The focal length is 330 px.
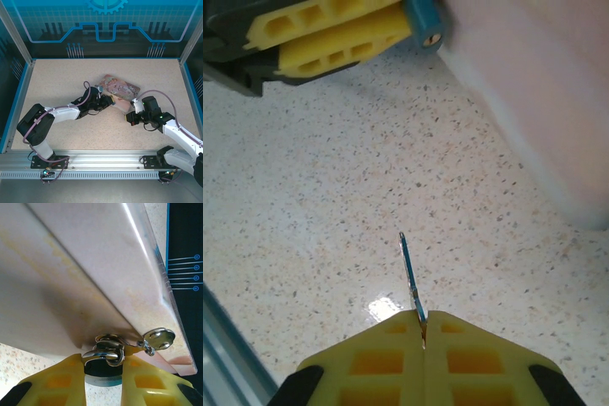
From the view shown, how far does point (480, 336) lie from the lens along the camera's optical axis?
74 mm

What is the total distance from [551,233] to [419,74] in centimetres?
15.2

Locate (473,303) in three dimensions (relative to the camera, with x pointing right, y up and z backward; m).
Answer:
(0.040, -0.059, -0.193)

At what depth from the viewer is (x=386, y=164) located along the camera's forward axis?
0.250 m

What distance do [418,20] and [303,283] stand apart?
0.215 m

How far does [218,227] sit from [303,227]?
0.126 m

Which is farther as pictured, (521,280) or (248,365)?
(248,365)

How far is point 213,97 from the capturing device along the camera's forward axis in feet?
1.363

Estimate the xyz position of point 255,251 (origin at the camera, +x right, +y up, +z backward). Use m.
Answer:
(-0.139, -0.045, -0.309)

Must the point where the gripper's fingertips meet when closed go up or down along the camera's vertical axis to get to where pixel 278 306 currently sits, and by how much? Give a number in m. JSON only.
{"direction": "down", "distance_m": 0.050}

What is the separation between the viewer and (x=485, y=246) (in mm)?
197

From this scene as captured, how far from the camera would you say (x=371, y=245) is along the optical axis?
0.241m

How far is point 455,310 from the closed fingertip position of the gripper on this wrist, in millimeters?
112

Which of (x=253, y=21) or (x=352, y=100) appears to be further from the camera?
(x=352, y=100)

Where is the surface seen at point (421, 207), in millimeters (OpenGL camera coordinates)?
(10, -3, -226)

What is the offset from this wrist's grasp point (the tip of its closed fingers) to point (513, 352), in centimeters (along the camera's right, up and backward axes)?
(1.7, 0.5, 2.6)

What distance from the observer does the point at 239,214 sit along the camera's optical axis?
334mm

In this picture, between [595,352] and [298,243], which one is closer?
[595,352]

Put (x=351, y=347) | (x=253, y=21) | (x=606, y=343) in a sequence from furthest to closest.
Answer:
(x=606, y=343), (x=253, y=21), (x=351, y=347)

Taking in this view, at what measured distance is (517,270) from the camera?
0.184 meters

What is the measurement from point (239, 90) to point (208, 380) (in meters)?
0.277

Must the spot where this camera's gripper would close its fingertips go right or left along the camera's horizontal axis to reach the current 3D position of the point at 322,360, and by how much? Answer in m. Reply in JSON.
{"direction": "left", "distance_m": 0.022}

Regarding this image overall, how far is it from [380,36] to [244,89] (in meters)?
0.069

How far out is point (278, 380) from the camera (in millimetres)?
260

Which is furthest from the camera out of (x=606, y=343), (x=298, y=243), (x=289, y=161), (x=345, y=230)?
(x=289, y=161)

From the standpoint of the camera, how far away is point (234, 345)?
0.969 ft

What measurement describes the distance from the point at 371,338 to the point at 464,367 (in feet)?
0.072
